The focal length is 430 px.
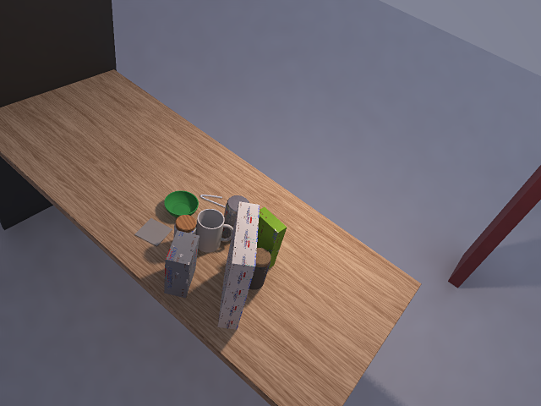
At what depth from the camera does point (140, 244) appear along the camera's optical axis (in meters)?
1.286

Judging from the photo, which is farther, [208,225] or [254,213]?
[208,225]

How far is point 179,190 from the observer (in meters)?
1.416

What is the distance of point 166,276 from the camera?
1.129m

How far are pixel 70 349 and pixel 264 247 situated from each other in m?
0.936

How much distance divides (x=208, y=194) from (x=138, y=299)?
662mm

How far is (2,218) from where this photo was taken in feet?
6.175

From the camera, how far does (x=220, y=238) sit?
1.298 metres

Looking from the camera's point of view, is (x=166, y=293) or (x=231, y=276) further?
(x=166, y=293)

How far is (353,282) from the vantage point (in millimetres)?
1346

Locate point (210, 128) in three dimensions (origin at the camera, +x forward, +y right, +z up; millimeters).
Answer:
(2732, -388, 480)

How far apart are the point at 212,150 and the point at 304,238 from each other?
0.513m

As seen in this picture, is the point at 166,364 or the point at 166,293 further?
the point at 166,364

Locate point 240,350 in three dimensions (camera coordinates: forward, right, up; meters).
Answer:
(1.119, -0.079, -0.388)

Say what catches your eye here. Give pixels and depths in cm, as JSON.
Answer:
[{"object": "bowl", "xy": [181, 203], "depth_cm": 142.6}, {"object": "tile", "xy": [154, 232], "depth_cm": 132.4}, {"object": "mug", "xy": [210, 235], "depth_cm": 125.6}, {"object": "box", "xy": [239, 265], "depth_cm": 94.5}]

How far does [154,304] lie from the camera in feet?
5.971

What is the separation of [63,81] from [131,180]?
0.617m

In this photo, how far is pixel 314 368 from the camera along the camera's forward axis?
1125 millimetres
